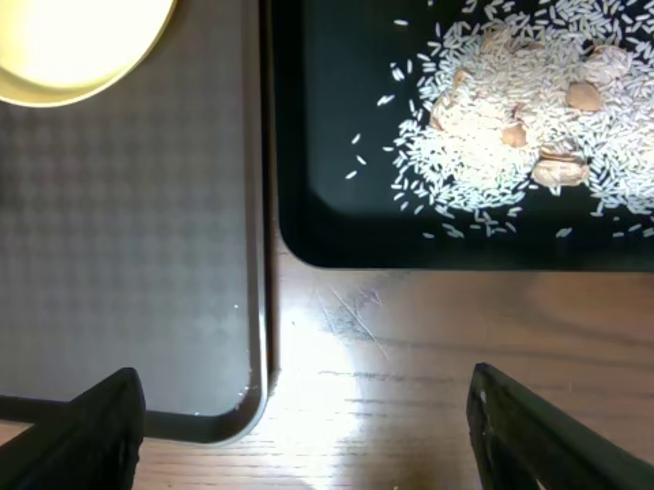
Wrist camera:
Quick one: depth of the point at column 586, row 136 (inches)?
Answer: 9.4 in
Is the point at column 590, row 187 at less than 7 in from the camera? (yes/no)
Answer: No
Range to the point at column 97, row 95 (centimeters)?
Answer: 26.5 cm
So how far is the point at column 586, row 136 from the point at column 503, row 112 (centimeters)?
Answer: 4.4 cm
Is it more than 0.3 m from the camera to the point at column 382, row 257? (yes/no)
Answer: No
